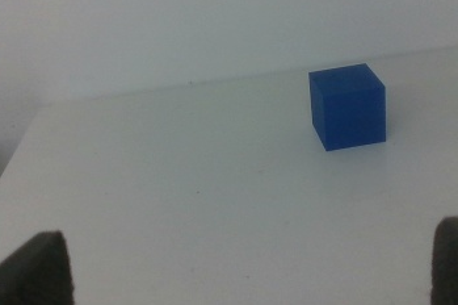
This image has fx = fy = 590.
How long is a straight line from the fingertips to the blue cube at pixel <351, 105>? Looks like 36.4 cm.
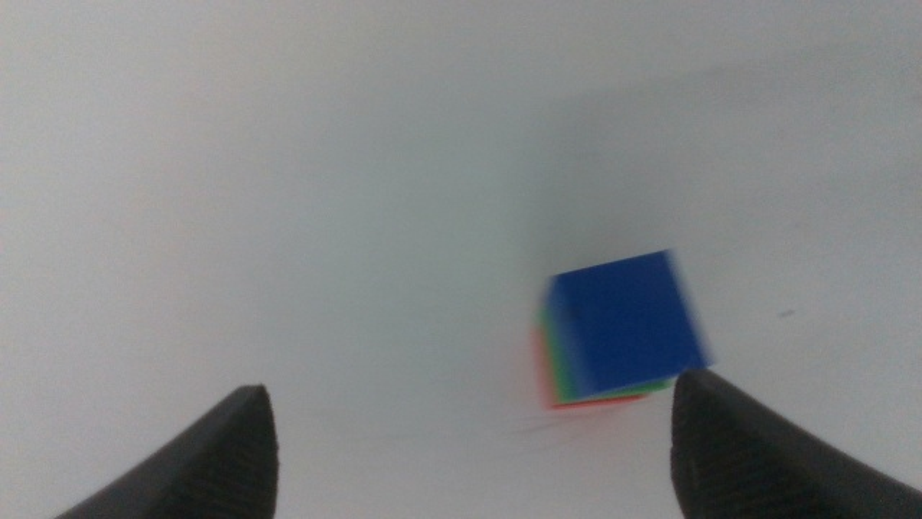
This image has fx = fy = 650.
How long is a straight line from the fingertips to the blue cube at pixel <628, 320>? Looks like 16.6 cm.
